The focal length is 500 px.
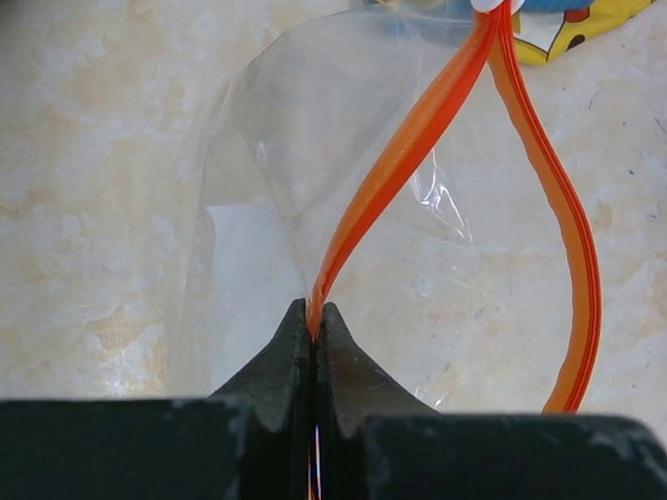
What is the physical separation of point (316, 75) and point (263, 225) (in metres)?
0.115

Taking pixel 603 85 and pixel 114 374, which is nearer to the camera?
pixel 114 374

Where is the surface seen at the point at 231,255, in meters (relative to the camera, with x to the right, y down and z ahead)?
(-0.071, 0.004, 0.341)

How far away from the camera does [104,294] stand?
33.6cm

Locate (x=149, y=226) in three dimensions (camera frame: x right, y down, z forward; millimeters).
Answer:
(-129, -16, 340)

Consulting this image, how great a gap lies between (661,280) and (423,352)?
17.4cm

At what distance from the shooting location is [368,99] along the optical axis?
355mm

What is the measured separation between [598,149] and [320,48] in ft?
0.692

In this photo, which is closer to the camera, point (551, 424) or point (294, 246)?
point (551, 424)

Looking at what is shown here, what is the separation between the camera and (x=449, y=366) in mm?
341

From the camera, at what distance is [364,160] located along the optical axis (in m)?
0.351

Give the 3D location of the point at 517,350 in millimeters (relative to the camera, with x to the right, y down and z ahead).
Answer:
(126, 69, 344)

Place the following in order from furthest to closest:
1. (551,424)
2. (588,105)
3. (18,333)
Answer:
1. (588,105)
2. (18,333)
3. (551,424)

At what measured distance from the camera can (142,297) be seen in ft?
1.105

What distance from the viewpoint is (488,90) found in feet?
1.167

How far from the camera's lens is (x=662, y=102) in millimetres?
360

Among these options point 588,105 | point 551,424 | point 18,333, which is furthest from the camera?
point 588,105

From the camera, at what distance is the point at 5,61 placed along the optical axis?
344 mm

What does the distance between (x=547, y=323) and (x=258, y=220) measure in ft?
0.699

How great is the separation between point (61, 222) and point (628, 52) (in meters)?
0.423

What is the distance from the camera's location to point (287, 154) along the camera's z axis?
350 mm

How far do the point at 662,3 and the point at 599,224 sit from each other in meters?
0.169
